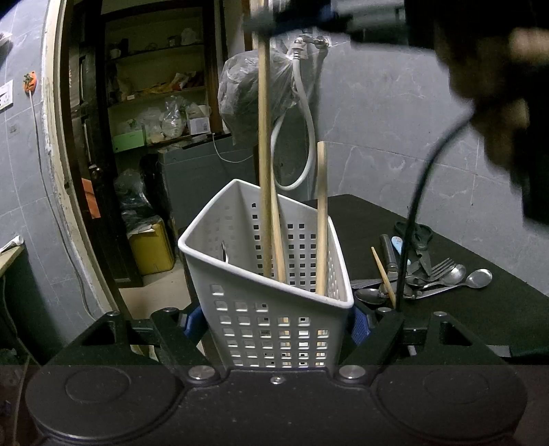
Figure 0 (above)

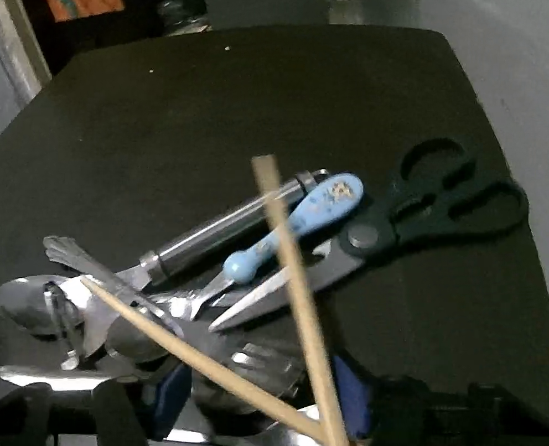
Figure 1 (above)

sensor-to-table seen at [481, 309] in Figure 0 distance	26.5 centimetres
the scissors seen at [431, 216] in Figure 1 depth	21.6 centimetres
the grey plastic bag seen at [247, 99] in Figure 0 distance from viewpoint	59.6 centimetres
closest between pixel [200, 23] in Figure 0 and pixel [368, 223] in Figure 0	Pixel [368, 223] in Figure 0
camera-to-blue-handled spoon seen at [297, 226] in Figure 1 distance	21.6 centimetres
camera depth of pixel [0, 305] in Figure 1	18.9 centimetres
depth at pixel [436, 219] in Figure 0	47.0 centimetres
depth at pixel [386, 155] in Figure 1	26.9 centimetres
